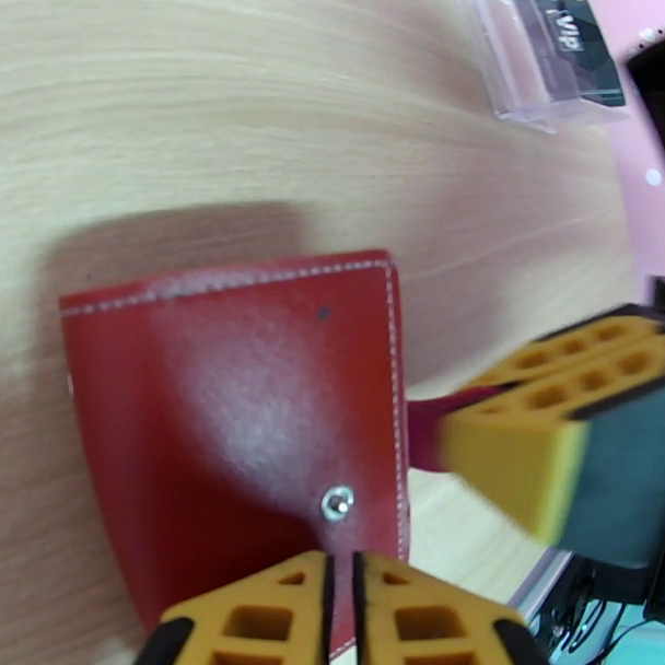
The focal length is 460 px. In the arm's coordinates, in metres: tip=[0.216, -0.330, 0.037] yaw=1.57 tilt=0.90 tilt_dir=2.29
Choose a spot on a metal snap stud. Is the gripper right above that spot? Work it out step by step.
Metal snap stud: pixel (337, 503)
Going straight down, the gripper lands at: (263, 532)
Error right in the image ≈ 0.002 m
Error up in the image ≈ 0.013 m
Image right, in the arm's axes = (cos(yaw), sin(yaw)) = (cos(1.57), sin(1.57)) = (0.001, 1.000)
Image up, in the arm's axes = (-sin(yaw), cos(yaw)) = (-1.000, 0.001)
Move = error right × image right + error up × image up = 0.002 × (0.001, 1.000) + 0.013 × (-1.000, 0.001) = (-0.013, 0.002) m
Goal = tip + move = (0.216, -0.330) + (-0.013, 0.002) = (0.203, -0.328) m
Length of the move = √((-0.013)² + 0.002²) = 0.013 m
Lined up (within 0.02 m)? 0.013 < 0.02, so yes
